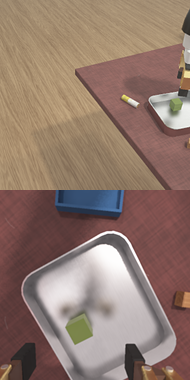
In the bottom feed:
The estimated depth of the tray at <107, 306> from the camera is 0.233 m.
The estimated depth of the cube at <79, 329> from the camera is 0.204 m.
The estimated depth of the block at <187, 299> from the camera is 0.217 m.
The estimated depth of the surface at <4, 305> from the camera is 0.231 m.
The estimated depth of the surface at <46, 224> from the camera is 0.228 m.
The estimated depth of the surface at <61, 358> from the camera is 0.206 m.
